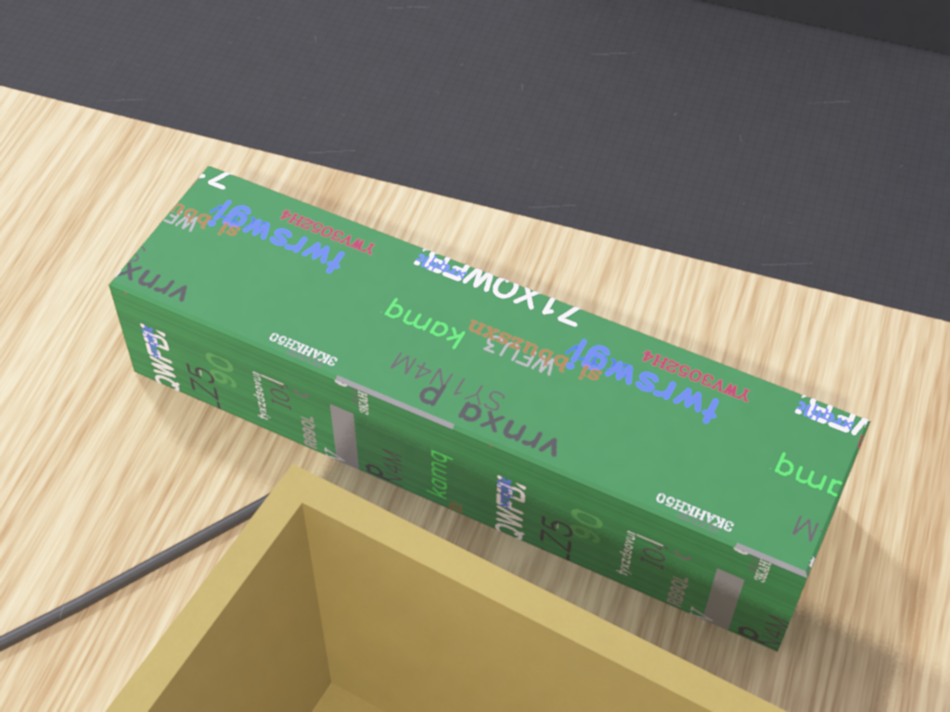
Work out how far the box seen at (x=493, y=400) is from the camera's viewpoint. 341 mm
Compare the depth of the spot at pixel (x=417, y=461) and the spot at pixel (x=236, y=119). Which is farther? the spot at pixel (x=236, y=119)
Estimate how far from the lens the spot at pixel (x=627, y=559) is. 344 mm
